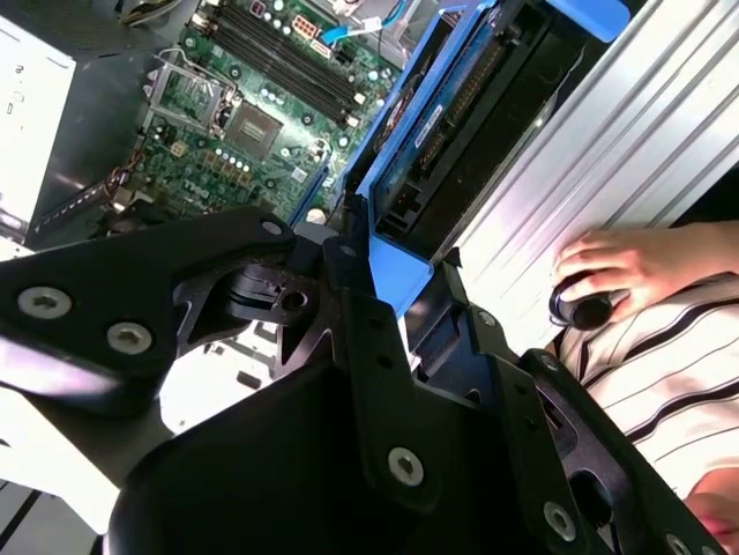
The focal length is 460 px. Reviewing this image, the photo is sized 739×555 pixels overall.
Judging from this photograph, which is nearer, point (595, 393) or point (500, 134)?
point (500, 134)

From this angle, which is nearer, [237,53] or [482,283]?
[237,53]

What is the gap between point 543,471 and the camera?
7.6cm

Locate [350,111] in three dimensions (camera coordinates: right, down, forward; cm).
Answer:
(-1.6, -15.0, 41.6)

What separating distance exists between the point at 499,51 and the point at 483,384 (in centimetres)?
8.8

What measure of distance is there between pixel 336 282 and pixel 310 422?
3.6cm

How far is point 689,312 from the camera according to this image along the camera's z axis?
608 millimetres

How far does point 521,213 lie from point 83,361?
477 millimetres

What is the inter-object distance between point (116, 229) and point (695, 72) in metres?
0.530

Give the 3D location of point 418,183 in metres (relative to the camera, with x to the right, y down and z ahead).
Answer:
(0.015, -0.028, 0.138)

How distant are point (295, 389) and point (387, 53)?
0.388 meters

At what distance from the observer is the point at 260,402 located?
0.071 m

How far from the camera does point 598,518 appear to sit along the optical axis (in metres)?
0.095

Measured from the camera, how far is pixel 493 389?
3.68 inches

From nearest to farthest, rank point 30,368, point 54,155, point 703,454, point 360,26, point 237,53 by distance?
point 30,368, point 54,155, point 360,26, point 237,53, point 703,454

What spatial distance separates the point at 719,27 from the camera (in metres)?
0.394

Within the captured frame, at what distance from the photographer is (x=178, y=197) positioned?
46.6 centimetres

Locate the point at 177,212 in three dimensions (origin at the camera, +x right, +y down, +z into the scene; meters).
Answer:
(-0.199, -0.066, 0.475)

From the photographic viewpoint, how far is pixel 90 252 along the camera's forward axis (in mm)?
76

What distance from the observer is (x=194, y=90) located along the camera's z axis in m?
0.411

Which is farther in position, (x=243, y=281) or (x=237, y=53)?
(x=237, y=53)

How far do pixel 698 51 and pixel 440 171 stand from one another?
0.418 m

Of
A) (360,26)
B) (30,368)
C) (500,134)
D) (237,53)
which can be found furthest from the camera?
(237,53)
